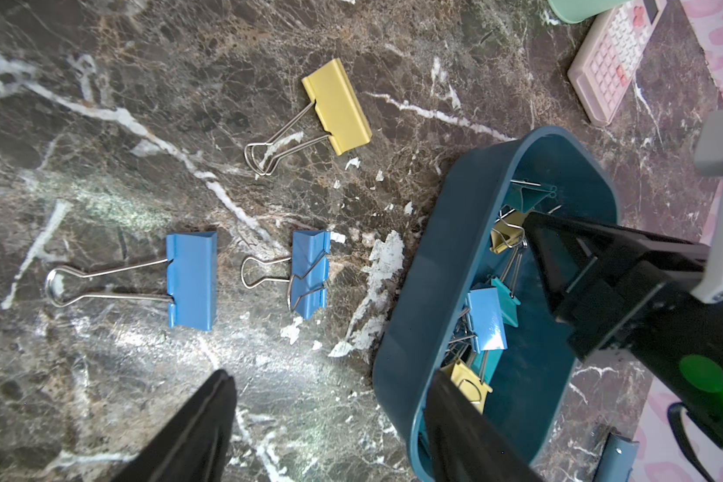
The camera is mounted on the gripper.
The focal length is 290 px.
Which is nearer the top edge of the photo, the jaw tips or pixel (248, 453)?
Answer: The jaw tips
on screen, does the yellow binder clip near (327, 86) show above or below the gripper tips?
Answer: Above
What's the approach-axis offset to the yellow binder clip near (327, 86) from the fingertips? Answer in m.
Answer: 0.133 meters
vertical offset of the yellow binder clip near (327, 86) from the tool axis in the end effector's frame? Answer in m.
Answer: Up by 0.075 meters
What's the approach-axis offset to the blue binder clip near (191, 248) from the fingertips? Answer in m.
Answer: 0.075 meters
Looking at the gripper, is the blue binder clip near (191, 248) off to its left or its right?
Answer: Left
